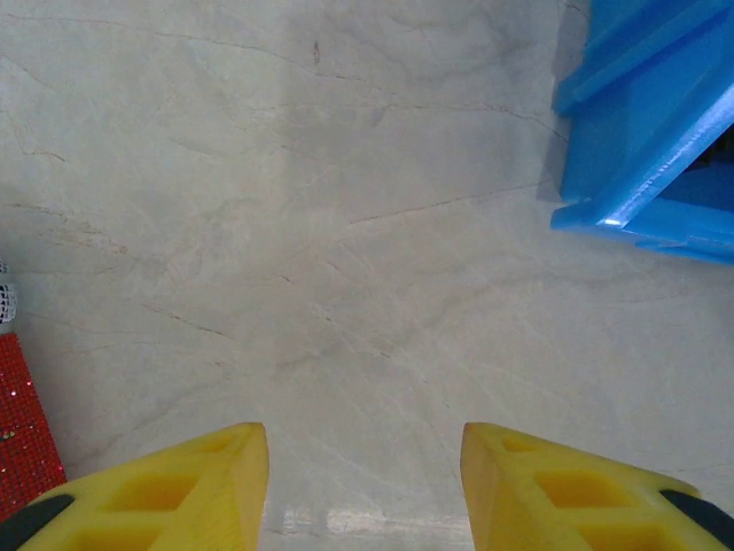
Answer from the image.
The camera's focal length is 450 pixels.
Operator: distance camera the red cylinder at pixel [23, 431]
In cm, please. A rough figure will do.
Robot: 18 cm
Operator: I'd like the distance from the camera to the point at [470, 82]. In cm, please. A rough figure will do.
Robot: 22 cm
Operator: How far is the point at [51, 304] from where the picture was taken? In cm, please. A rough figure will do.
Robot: 21 cm
